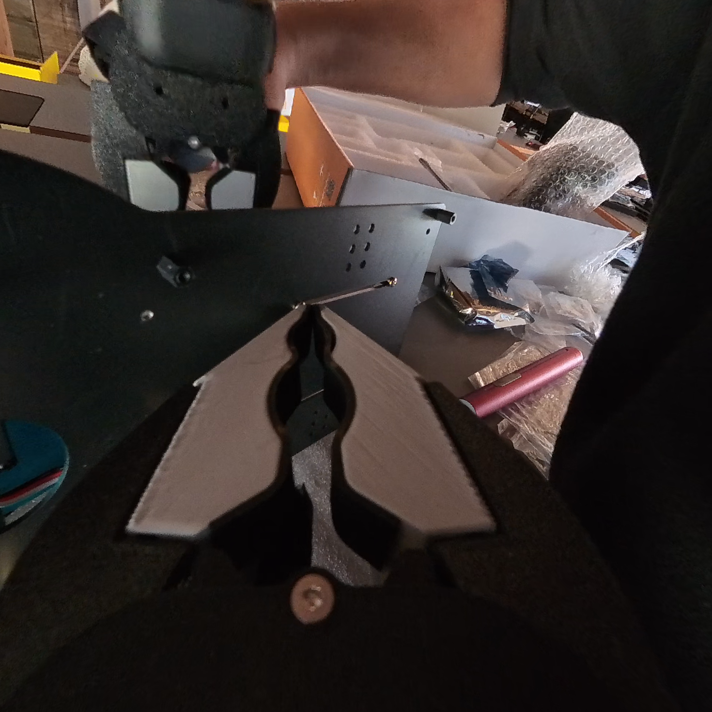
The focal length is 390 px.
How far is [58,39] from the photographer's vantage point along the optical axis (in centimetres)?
304.7

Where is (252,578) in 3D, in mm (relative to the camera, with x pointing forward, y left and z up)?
(161, 45, -92)

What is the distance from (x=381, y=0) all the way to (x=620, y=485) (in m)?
0.328

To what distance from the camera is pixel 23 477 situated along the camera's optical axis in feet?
0.349

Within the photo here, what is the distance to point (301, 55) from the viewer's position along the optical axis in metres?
0.254

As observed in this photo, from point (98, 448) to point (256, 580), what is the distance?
0.299 ft

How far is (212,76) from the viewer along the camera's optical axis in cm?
11.7

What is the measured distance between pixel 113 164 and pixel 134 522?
0.189 metres

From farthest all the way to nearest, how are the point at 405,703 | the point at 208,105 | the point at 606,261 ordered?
1. the point at 606,261
2. the point at 208,105
3. the point at 405,703

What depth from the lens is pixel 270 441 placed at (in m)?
0.079

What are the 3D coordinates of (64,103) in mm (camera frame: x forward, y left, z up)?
(436, 362, 311)

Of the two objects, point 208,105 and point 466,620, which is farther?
point 208,105

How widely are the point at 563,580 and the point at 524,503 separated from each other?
13mm

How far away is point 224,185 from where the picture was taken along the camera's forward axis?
205mm

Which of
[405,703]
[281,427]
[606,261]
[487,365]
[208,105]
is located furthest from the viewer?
[606,261]

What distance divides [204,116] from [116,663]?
0.212m

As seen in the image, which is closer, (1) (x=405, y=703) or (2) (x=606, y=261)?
(1) (x=405, y=703)

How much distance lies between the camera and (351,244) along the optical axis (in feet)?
0.519

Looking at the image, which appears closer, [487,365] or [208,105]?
[208,105]

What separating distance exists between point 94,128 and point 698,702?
331 mm

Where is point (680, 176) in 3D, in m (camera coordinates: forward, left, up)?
(0.177, -0.134, 0.076)

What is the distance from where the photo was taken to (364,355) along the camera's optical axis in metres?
0.106

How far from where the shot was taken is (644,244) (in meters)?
0.190
